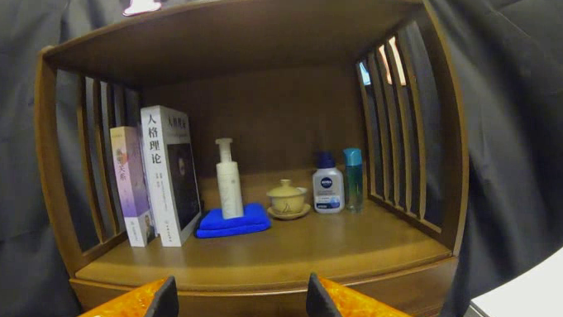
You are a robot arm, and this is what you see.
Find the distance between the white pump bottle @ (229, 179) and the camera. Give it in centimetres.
About 51.7 centimetres.
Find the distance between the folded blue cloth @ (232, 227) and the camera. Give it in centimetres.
About 45.8 centimetres.
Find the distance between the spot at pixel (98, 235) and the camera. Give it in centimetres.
About 36.4 centimetres.
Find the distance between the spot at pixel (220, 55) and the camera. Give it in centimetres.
About 45.7 centimetres.
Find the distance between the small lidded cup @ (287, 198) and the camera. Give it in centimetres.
About 50.7 centimetres.
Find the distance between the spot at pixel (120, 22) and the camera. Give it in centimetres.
About 26.4 centimetres.
